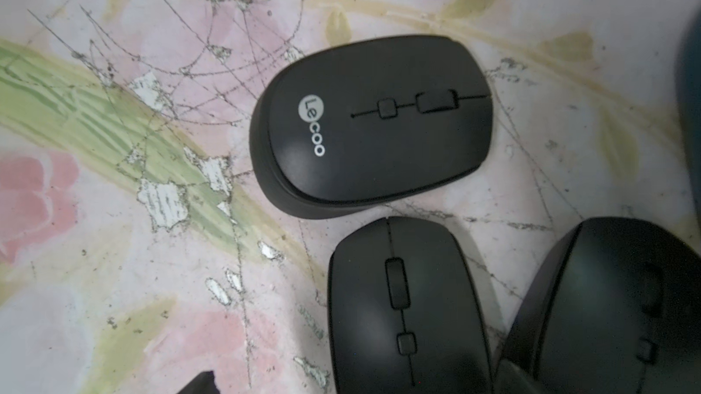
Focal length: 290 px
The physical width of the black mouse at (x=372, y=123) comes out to 5.6 cm.
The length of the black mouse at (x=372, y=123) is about 9.3 cm.
